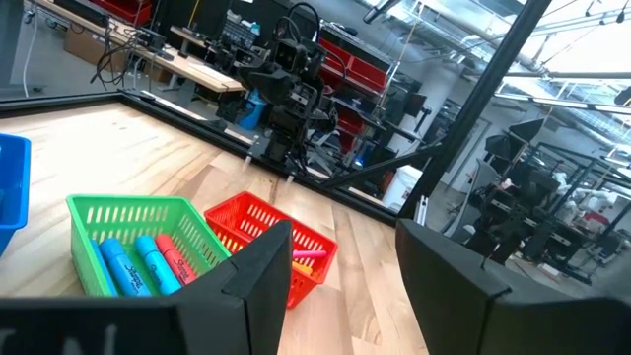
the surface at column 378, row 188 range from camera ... 171.0 in
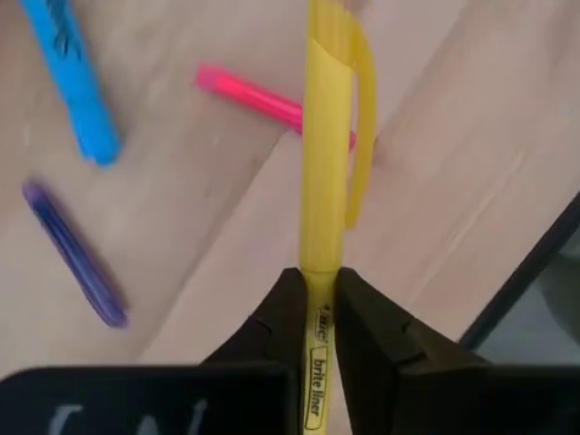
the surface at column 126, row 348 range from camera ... 9.1 in
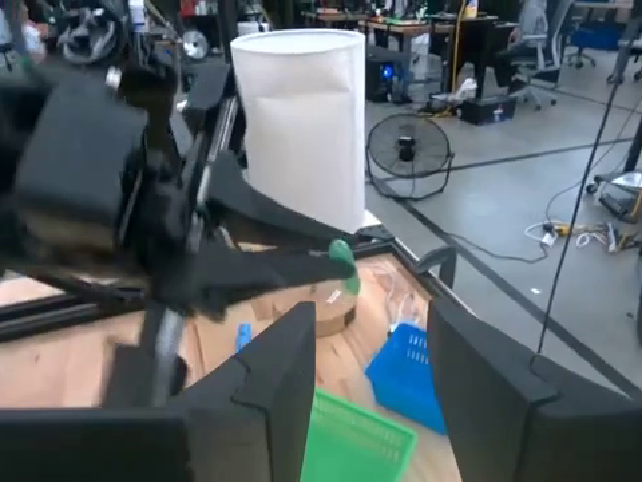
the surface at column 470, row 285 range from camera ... 84.3 in
